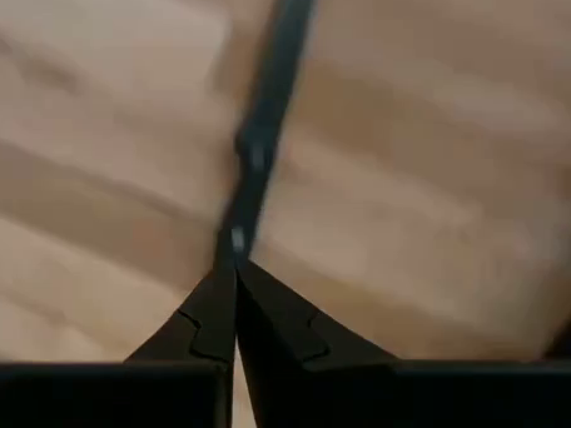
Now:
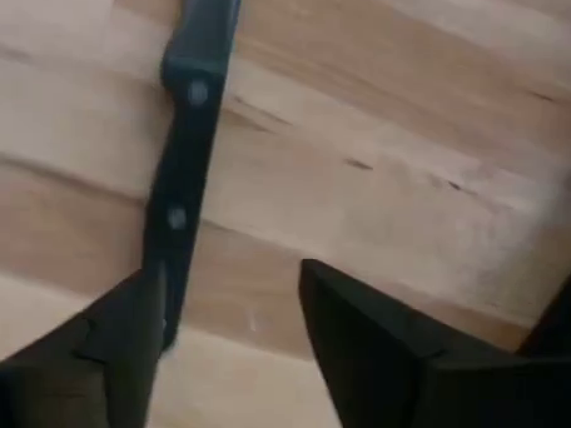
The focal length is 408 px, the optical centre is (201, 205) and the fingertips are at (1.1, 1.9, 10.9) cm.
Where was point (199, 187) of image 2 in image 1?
[255, 215]
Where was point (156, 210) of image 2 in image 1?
[224, 233]
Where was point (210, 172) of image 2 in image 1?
[265, 206]
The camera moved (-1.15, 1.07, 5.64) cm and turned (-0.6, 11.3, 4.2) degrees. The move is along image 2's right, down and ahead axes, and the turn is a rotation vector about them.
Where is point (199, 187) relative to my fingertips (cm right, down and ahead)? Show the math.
Same point in image 1: (255, 215)
Lens distortion: small
With the camera's turn undone = (255, 215) rotated by (0.6, -11.3, -4.2) degrees = (175, 210)
Parallax in x = 175 − 199 = -24 px
Pixels from centre = 175 − 201 = -26 px
Depth = (focal length × move right − pixels from centre × move ahead) / parallax = (408 × (-1.15) − (-26) × 5.64) / (-24) = (-469.2 − (-146.64)) / (-24) = -322.56 / (-24) = 13.4 cm
Right of the camera = (x − centre x) × depth / focal length = (199 − 201) × 13.4 / 408 = -0.1 cm
Down from the camera = (y − centre y) × depth / focal length = (187 − 205) × 13.4 / 408 = -0.6 cm
Offset = (right, down, depth) − fingertips = (-0.1, -0.6, 13.4) − (1.1, 1.9, 10.9) = (-1.2, -2.5, 2.5) cm
If I closed now, would that point be between the fingertips? no
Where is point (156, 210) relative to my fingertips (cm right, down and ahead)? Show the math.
Same point in image 1: (224, 233)
Lens distortion: small
With the camera's turn undone = (224, 233) rotated by (0.6, -11.3, -4.2) degrees = (145, 230)
Parallax in y = 230 − 210 = 20 px
Pixels from centre = 230 − 205 = 25 px
Depth = (focal length × move down − pixels from centre × move ahead) / parallax = (408 × 1.07 − 25 × 5.64) / 20 = (436.56 − 141) / 20 = 295.56 / 20 = 14.8 cm
Right of the camera = (x − centre x) × depth / focal length = (156 − 201) × 14.8 / 408 = -1.6 cm
Down from the camera = (y − centre y) × depth / focal length = (210 − 205) × 14.8 / 408 = 0.2 cm
Offset = (right, down, depth) − fingertips = (-1.6, 0.2, 14.8) − (1.1, 1.9, 10.9) = (-2.7, -1.7, 3.9) cm
If I closed now, would that point be between the fingertips? no
